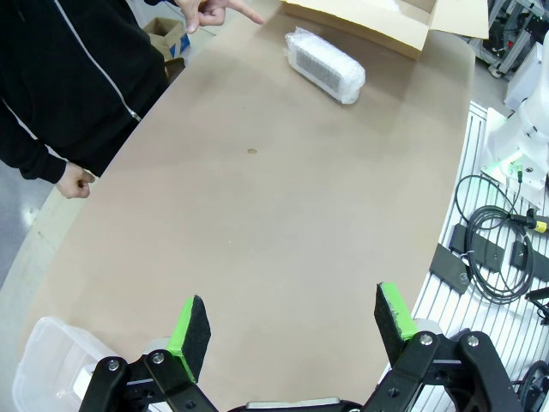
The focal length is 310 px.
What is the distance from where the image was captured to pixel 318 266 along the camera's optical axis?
46.7cm

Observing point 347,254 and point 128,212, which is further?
point 128,212

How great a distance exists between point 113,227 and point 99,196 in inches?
2.91

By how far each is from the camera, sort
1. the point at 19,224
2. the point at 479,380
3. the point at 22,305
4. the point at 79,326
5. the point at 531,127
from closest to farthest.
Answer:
the point at 479,380
the point at 79,326
the point at 531,127
the point at 22,305
the point at 19,224

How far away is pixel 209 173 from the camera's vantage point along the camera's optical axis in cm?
52.4

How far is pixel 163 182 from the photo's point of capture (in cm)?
52.2

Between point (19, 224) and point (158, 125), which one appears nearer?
point (158, 125)

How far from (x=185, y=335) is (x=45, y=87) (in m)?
0.559

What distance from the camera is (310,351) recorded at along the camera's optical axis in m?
0.426

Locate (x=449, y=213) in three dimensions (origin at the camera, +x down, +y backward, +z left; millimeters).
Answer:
(9, -637, -404)

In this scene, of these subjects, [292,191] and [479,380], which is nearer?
[479,380]

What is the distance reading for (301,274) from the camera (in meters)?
0.464

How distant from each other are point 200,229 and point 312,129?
0.869ft

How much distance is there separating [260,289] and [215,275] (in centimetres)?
7.3

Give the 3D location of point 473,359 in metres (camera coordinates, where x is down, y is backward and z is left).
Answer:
(0.047, -0.075, -0.063)

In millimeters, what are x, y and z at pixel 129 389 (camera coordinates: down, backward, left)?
(61, -85, 48)

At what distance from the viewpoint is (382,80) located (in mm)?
584

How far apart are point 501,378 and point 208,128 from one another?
563 mm

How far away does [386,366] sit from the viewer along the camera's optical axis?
41.3 centimetres

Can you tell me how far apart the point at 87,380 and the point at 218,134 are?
1.656 ft

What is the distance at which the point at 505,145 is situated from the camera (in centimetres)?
61.5

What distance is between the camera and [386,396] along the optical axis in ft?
0.227

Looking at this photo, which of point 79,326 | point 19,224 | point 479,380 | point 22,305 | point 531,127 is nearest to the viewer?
point 479,380
